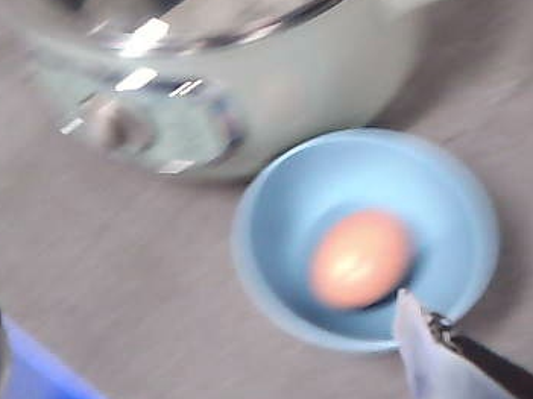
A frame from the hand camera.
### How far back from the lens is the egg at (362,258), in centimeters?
35.0 centimeters.

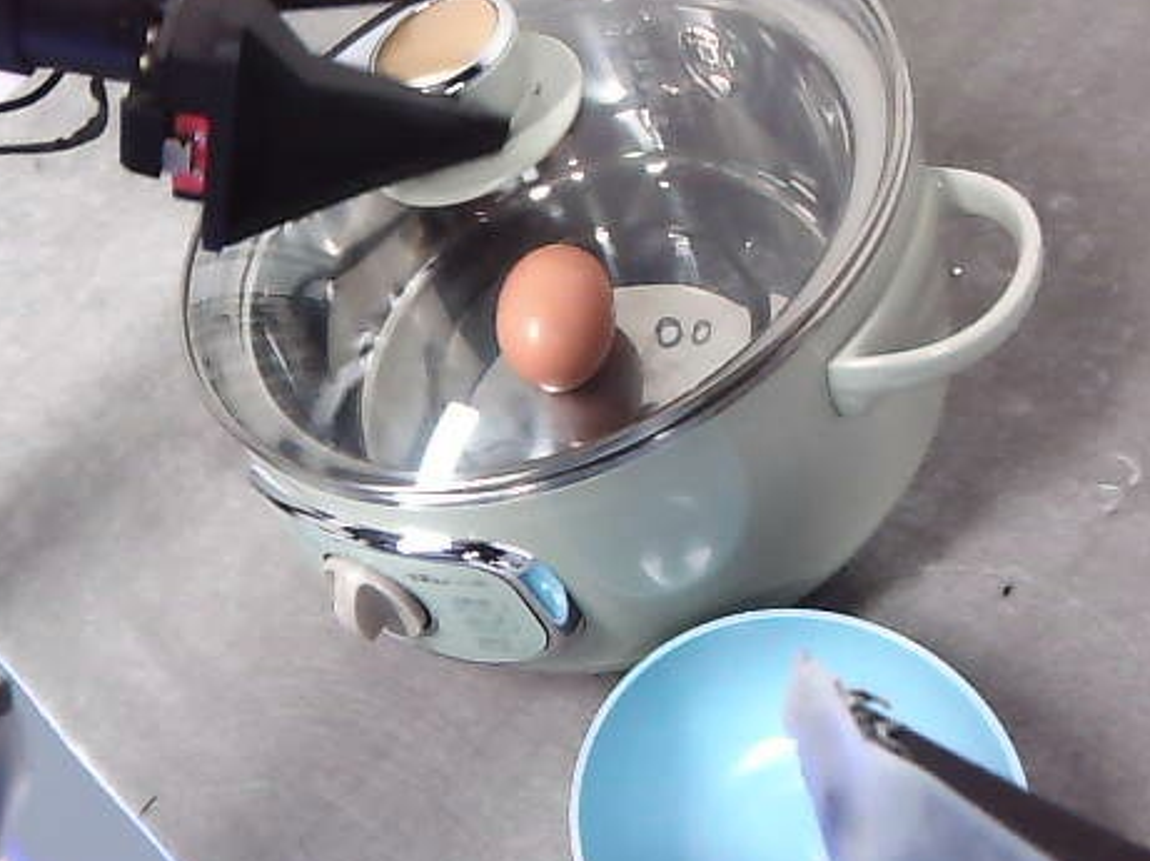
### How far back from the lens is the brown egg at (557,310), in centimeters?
38.3 centimeters.

